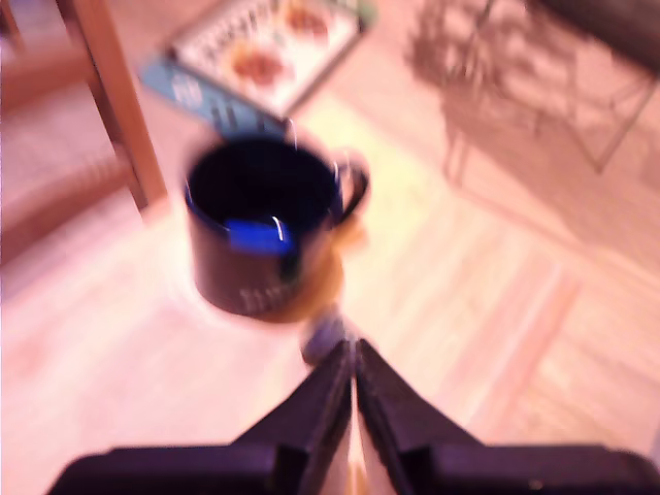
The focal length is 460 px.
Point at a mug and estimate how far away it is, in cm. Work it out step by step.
Pixel: (264, 200)
Opposite edges: (200, 291), (302, 148)
Size in pixels = √((302 − 200)² + (291 − 148)²) = 176 px
Real size ≈ 10.8 cm
Depth = focal length × real size ÷ size in pixels = 460 × 10.8 ÷ 176 = 28.2 cm
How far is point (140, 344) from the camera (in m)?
0.278
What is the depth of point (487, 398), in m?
0.307
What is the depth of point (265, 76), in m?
1.373
